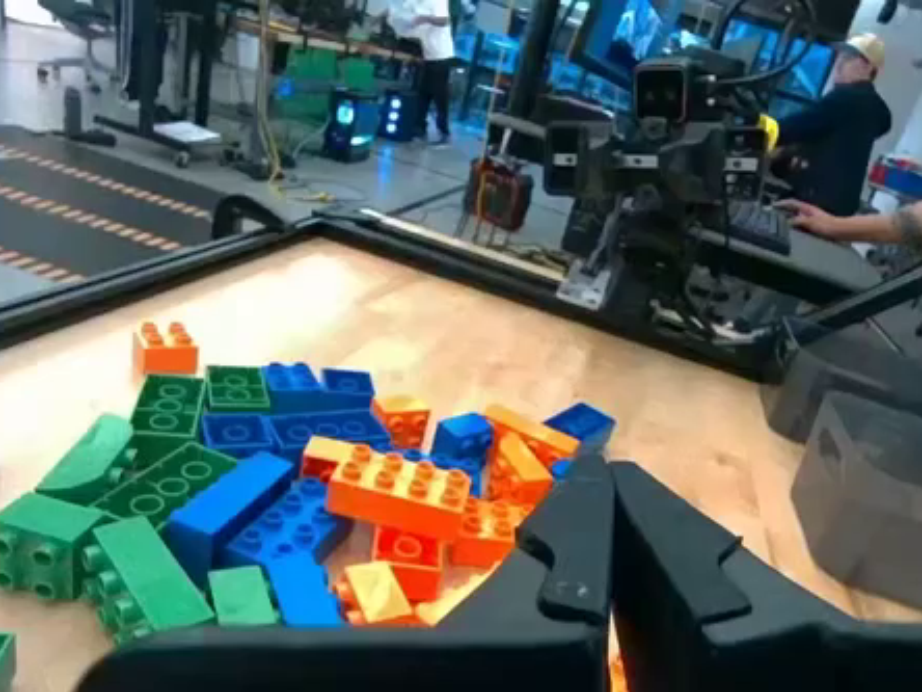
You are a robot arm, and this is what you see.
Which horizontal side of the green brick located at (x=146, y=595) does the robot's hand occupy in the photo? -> right
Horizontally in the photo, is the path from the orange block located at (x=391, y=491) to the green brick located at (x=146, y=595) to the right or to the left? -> left
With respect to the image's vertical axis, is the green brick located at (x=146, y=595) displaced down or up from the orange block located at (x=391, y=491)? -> down
